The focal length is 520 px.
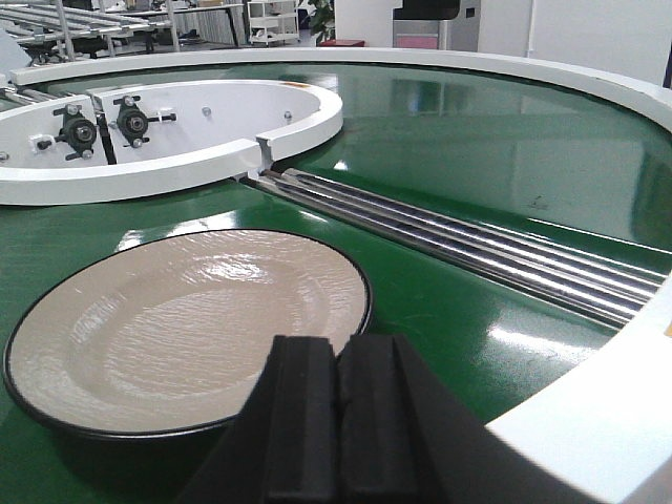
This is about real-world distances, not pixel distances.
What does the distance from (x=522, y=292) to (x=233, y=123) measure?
2.862 feet

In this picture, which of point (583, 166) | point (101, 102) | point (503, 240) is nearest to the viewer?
point (503, 240)

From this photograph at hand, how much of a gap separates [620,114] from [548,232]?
1.643 feet

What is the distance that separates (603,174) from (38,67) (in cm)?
147.4

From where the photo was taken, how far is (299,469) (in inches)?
2.98

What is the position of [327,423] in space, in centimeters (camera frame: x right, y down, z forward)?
(-0.1, 3.1, 8.6)

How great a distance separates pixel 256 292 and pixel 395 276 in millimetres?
121

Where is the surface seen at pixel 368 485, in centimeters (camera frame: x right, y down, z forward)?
(0.5, 3.6, 7.5)

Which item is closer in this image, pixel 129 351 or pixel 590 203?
pixel 129 351

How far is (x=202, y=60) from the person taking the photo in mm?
1605

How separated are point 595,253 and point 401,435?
44.1 cm

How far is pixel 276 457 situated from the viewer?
0.256 feet

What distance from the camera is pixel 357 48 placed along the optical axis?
1.550 metres

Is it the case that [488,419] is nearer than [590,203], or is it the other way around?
[488,419]

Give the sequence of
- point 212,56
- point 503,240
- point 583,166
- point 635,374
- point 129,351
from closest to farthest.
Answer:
point 635,374, point 129,351, point 503,240, point 583,166, point 212,56

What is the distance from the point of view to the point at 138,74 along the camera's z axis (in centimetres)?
150.5

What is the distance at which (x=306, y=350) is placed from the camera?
0.346 feet

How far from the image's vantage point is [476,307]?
1.286ft

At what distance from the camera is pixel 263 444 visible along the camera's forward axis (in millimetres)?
81

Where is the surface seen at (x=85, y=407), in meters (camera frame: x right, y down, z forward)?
(-0.129, 0.091, 0.276)

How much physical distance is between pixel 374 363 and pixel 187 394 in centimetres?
22.9

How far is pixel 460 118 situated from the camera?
910 millimetres

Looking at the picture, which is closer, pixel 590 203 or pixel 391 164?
pixel 590 203
